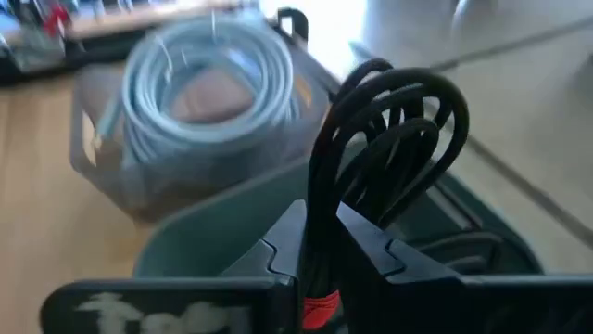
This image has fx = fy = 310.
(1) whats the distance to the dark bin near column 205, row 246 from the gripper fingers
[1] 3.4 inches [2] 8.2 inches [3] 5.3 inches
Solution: 3
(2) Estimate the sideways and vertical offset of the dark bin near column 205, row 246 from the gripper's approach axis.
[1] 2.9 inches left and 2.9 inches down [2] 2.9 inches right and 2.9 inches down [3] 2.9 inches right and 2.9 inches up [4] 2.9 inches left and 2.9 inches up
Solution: 1
